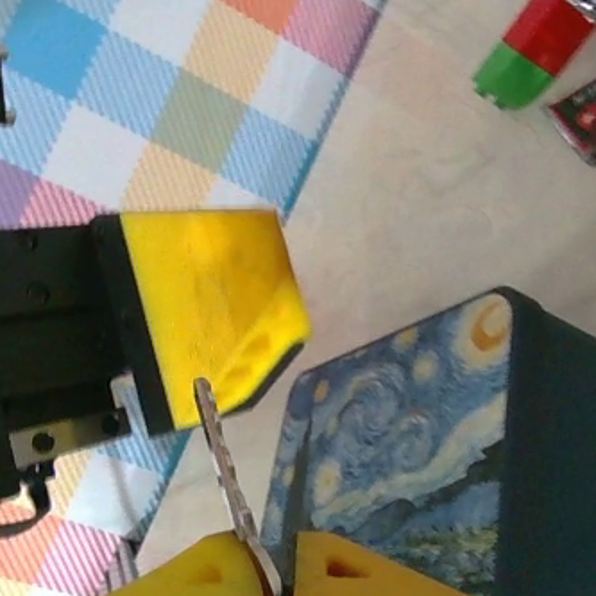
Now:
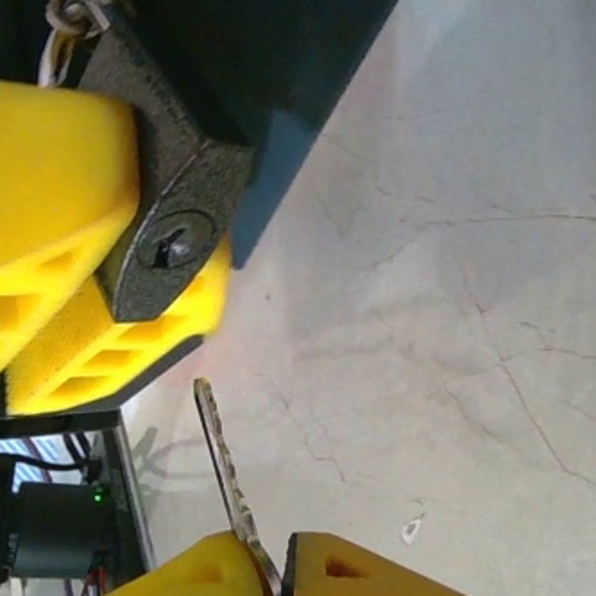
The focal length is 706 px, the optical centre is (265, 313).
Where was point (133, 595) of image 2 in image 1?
on the gripper
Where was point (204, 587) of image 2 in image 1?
on the gripper
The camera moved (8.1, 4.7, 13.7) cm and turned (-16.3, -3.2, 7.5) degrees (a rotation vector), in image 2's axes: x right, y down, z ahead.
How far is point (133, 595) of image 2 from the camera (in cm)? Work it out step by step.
Match in image 1: it moves with the camera, so can't triangulate
Estimated depth: about 7.4 cm
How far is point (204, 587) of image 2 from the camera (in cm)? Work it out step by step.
Match in image 1: it moves with the camera, so can't triangulate
Estimated depth: about 7.5 cm
